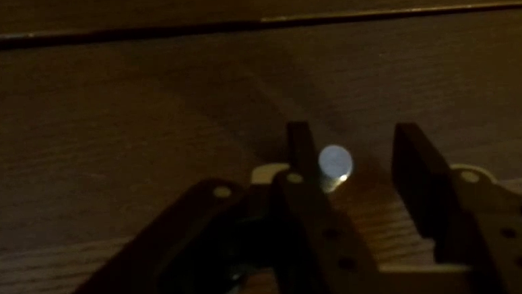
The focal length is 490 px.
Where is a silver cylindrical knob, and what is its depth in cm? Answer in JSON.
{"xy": [333, 158], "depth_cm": 15.6}
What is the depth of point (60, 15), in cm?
18.1
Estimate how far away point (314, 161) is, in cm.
13.9
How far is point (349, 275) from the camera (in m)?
0.09
